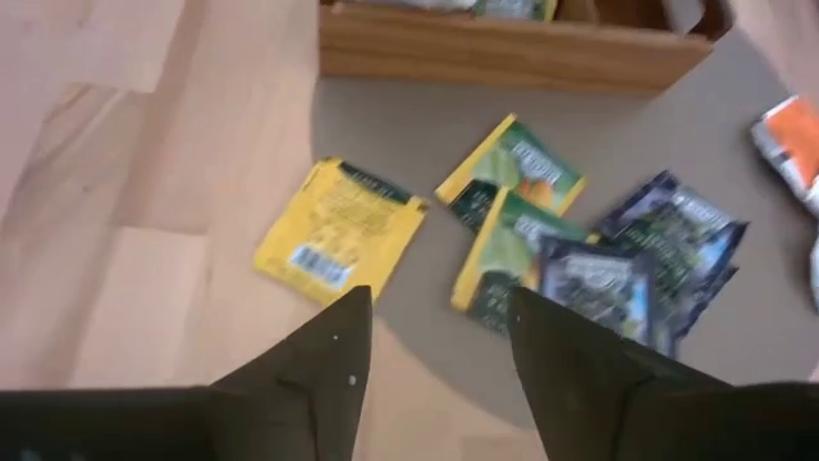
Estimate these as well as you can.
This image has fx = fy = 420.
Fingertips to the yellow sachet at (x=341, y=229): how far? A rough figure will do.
around 5 in
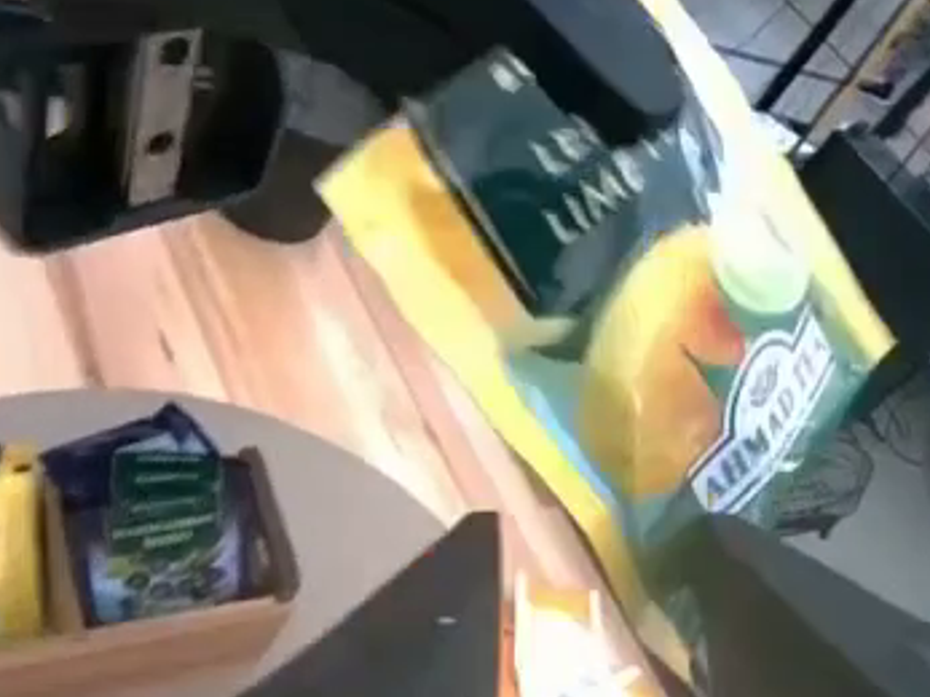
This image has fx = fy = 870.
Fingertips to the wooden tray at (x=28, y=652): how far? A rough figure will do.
around 11 in
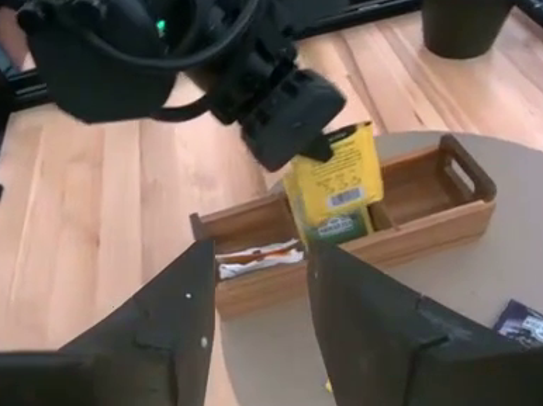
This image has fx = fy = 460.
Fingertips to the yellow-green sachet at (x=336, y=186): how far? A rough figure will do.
around 10 in
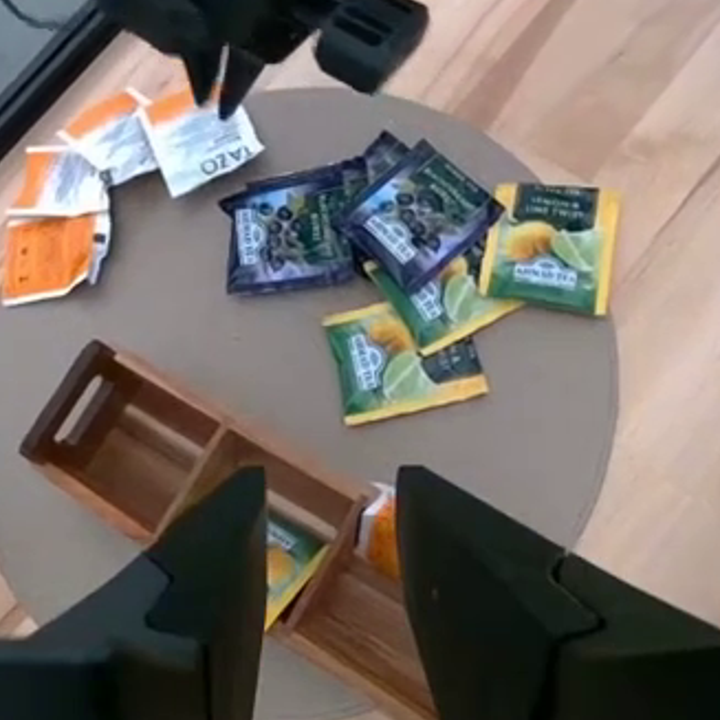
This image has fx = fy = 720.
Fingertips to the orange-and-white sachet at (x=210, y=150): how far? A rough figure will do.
around 15 in
